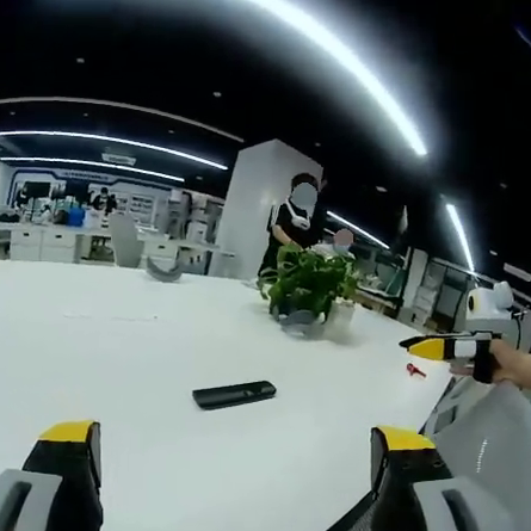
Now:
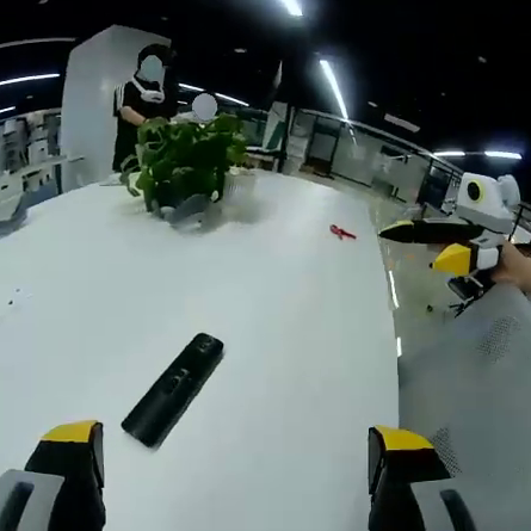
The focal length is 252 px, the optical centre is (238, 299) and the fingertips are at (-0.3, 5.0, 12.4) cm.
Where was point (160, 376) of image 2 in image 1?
[230, 386]
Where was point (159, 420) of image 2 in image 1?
[216, 402]
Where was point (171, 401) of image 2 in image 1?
[229, 398]
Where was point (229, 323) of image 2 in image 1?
[290, 385]
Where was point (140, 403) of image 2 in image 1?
[210, 389]
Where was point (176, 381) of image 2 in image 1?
[237, 391]
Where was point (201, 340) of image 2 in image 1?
[264, 384]
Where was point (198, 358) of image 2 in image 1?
[258, 388]
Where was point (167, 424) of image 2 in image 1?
[221, 405]
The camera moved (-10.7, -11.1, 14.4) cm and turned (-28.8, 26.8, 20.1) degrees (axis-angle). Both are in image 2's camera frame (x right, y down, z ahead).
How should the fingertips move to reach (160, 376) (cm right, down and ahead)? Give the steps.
Match in image 1: (230, 386)
Lens distortion: small
Corrected for the turn = (230, 386) rotated by (28.8, -26.8, -20.1) degrees = (115, 278)
Disparity in y = 278 − 376 = -98 px
Pixels from centre = 278 − 299 = -21 px
Depth = (focal length × move down − pixels from centre × move ahead) / disparity = (252 × (-11.1) − (-21) × 14.4) / (-98) = (-2797.2 − (-302.4)) / (-98) = -2494.8 / (-98) = 25.5 cm
Right of the camera ≈ -8.4 cm
Down from the camera ≈ 8.3 cm
Offset = (right, down, depth) − fingertips = (-8.4, 8.3, 25.5) − (-0.3, 5.0, 12.4) = (-8.1, 3.3, 13.1) cm
Between the fingers? no
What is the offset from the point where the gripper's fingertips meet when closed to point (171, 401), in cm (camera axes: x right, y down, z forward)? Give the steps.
Match in image 1: (229, 398)
Lens distortion: small
Corrected for the turn = (229, 398) rotated by (28.8, -26.8, -20.1) degrees = (120, 289)
Disparity in y = 289 − 401 = -112 px
Pixels from centre = 289 − 299 = -10 px
Depth = (focal length × move down − pixels from centre × move ahead) / disparity = (252 × (-11.1) − (-10) × 14.4) / (-112) = (-2797.2 − (-144)) / (-112) = -2653.2 / (-112) = 23.7 cm
Right of the camera ≈ -6.9 cm
Down from the camera ≈ 10.4 cm
Offset = (right, down, depth) − fingertips = (-6.9, 10.4, 23.7) − (-0.3, 5.0, 12.4) = (-6.6, 5.4, 11.3) cm
Between the fingers? no
